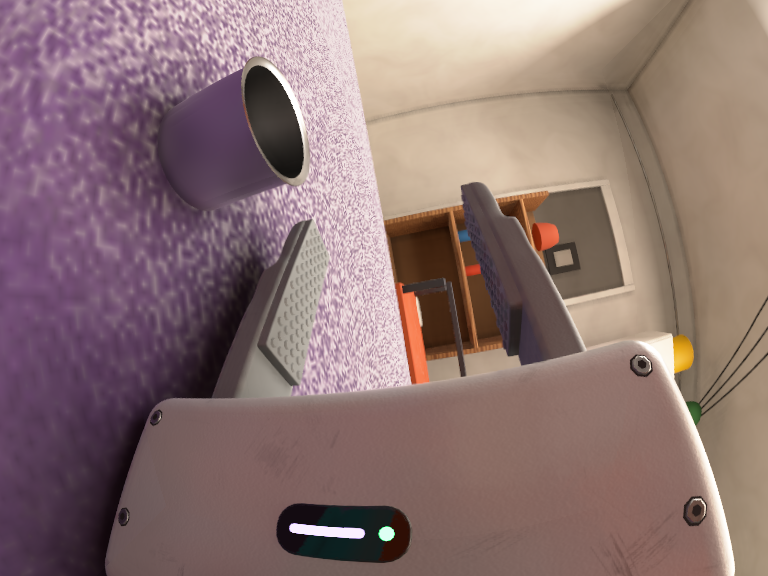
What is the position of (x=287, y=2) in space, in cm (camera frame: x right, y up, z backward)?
(-8.9, 26.2, -20.4)

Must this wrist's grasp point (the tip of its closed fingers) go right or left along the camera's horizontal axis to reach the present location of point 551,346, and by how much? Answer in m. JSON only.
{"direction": "right", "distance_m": 0.031}

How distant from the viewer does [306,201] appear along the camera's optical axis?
202 mm

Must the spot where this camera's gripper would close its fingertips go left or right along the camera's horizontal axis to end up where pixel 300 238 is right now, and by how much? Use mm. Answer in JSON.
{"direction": "left", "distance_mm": 36}

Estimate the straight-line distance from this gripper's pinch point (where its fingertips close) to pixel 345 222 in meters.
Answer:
0.151

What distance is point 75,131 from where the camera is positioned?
0.154ft

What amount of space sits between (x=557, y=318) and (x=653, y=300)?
2.843 metres

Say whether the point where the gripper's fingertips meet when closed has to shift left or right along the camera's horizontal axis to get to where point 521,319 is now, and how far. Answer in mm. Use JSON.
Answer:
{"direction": "right", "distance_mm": 31}

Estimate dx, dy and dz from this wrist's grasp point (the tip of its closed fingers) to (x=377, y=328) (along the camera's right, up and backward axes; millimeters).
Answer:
(-10, -75, -192)

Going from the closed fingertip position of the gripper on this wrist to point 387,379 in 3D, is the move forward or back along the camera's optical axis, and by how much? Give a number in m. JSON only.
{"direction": "forward", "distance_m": 0.193}

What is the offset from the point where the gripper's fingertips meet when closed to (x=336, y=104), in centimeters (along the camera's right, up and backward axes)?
(-5.8, 18.0, -18.8)

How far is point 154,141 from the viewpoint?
0.077 meters

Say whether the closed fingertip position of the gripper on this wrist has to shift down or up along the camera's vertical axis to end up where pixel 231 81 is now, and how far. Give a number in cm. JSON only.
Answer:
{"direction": "up", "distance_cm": 2.7}

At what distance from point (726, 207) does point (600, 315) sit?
1333 mm

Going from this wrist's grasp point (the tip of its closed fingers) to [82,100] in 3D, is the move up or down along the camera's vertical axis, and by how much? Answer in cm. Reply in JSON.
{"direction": "up", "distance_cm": 1.6}

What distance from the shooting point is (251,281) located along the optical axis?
0.416 ft

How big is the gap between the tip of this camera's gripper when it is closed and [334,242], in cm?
11.1

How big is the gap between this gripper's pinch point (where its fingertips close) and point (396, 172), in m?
2.439

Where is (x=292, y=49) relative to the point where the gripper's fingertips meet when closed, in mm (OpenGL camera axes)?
(-79, 164, -66)

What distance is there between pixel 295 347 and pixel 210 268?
0.042m
